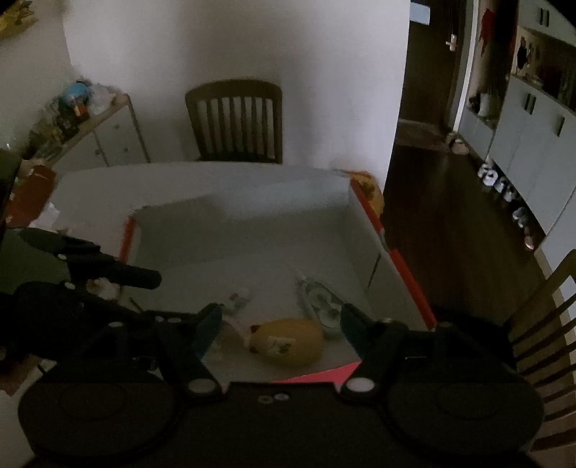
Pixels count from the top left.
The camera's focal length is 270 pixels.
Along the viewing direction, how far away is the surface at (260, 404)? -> Roughly 5.1 centimetres
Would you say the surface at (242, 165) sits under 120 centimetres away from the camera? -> Yep
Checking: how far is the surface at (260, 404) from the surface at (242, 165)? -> Roughly 52.6 centimetres
